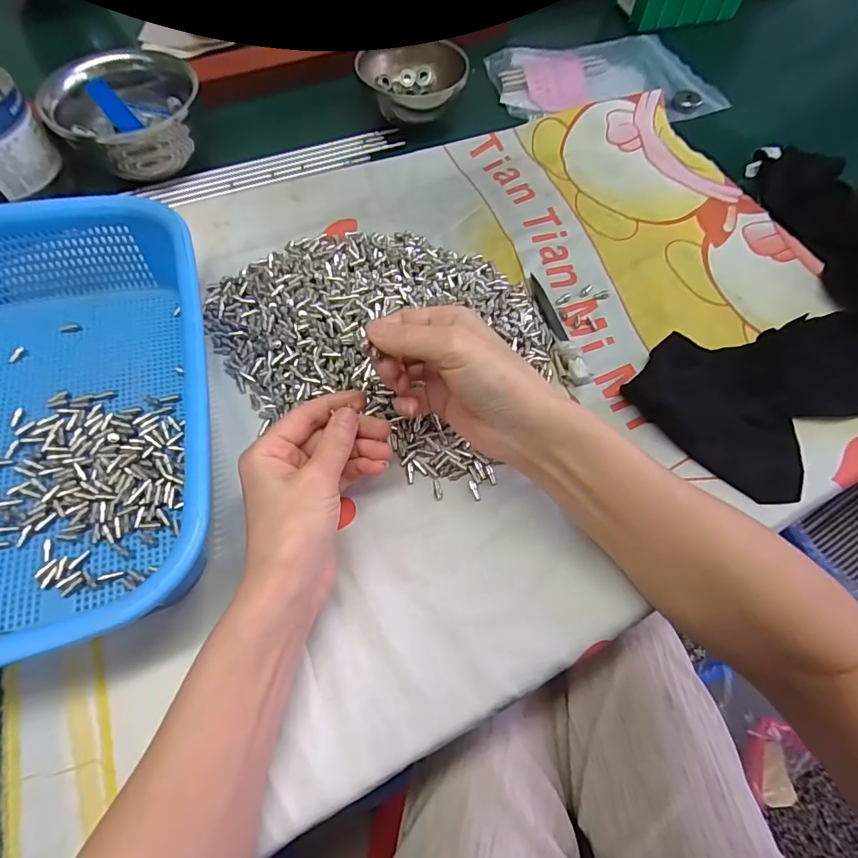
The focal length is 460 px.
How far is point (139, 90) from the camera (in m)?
0.383
